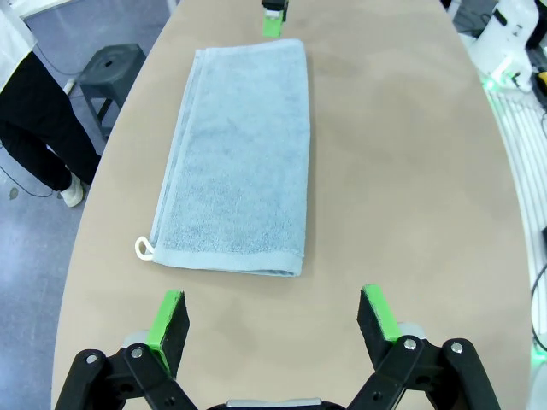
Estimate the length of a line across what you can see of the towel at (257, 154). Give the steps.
True size ≈ 17.6 cm
Edges: (170, 147), (308, 159)
Size in the image = √((308 − 170)² + (159 − 147)²) = 139 px
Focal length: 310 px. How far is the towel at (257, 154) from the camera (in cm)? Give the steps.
Depth = focal length × true size / size in the image = 310 × 17.6 / 139 = 39.3 cm
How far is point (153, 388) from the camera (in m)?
0.074
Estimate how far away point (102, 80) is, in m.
1.078
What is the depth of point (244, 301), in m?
0.309
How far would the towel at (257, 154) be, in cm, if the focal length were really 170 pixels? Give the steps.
Depth = focal length × true size / size in the image = 170 × 17.6 / 139 = 21.5 cm
